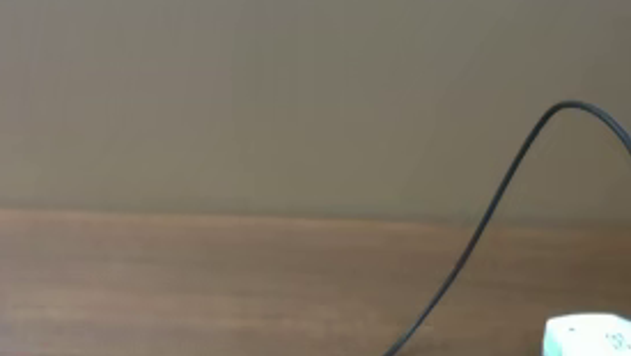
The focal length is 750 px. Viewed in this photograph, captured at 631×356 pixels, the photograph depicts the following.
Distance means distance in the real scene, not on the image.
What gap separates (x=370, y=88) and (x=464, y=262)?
0.17m

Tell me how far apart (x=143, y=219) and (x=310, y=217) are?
0.15 m

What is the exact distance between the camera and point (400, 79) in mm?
607

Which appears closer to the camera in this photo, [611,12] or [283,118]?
[611,12]

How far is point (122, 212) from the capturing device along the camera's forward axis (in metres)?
0.69

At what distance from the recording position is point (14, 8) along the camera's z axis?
0.64 meters

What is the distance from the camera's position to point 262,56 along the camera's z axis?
0.62 m

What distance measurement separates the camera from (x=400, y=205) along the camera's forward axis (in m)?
0.65

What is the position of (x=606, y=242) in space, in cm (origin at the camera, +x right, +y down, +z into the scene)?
(23.8, 5.2, 58.7)

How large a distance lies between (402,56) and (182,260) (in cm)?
23.7

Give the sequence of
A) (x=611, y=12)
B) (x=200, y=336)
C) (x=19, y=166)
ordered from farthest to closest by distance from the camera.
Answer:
1. (x=19, y=166)
2. (x=611, y=12)
3. (x=200, y=336)

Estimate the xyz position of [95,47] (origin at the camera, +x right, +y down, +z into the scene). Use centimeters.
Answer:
(-17.9, -10.6, 63.7)

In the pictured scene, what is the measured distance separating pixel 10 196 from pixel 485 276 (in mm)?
437

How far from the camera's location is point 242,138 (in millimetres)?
646

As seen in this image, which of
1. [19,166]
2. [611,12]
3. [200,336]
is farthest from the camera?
[19,166]

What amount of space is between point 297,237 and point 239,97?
126 millimetres

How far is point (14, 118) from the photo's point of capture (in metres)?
0.67

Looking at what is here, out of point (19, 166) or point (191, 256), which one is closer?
point (191, 256)

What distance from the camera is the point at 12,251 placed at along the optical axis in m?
0.61

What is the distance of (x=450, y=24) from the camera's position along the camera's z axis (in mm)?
585

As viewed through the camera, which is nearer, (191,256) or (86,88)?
(191,256)

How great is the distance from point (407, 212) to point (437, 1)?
0.18 metres

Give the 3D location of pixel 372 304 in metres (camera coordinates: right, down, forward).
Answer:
(0.041, 0.088, 0.510)
